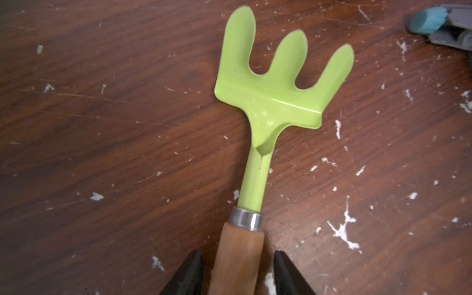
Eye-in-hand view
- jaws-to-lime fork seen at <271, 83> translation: 22 millimeters right, 80 millimeters up and 48 millimeters forward.
